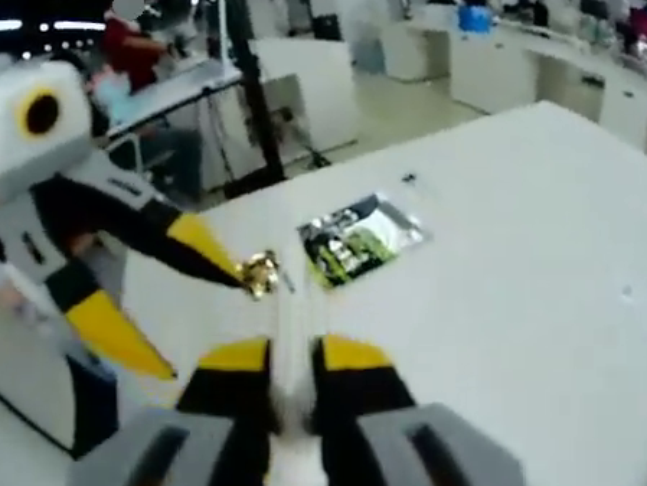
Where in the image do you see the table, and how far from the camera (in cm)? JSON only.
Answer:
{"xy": [525, 237], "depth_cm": 33.8}

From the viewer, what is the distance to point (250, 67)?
604 mm

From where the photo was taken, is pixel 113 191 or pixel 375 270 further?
pixel 375 270

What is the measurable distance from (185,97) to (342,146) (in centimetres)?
175.8

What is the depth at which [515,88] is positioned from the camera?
6.281 feet

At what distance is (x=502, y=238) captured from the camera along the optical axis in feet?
1.13

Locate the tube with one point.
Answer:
(290, 320)

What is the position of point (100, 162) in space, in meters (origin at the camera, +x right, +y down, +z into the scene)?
(-0.139, -0.047, 0.145)

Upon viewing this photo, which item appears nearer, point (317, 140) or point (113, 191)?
point (113, 191)

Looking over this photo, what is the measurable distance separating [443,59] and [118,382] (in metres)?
3.93

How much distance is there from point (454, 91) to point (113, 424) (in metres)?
3.17

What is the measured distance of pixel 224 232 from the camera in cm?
42.7

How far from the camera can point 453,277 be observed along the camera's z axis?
31.9 centimetres

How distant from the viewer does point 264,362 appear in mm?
88

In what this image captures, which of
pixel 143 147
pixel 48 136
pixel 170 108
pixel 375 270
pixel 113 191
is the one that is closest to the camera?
pixel 48 136

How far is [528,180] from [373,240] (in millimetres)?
303

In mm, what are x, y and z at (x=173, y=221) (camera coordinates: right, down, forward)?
(-78, -10, 145)

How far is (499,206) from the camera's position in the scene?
38.9 cm

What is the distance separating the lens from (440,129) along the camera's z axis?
2.16m

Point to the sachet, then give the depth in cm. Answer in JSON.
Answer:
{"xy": [359, 240], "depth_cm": 38.1}
